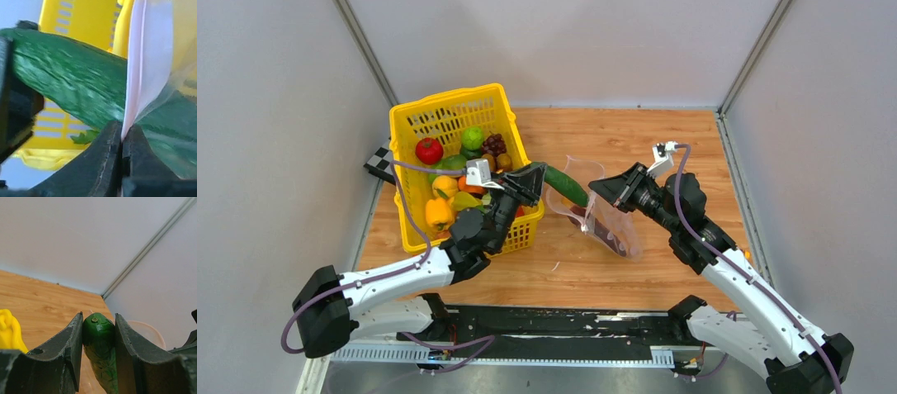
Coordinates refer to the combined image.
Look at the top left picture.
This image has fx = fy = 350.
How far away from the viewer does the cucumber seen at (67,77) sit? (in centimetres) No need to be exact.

20 cm

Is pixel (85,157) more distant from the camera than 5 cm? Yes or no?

yes

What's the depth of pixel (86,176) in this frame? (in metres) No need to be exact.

0.09 m

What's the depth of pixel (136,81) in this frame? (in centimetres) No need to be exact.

16 cm

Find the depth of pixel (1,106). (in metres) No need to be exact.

0.23 m

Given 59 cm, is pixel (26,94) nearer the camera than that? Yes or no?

yes

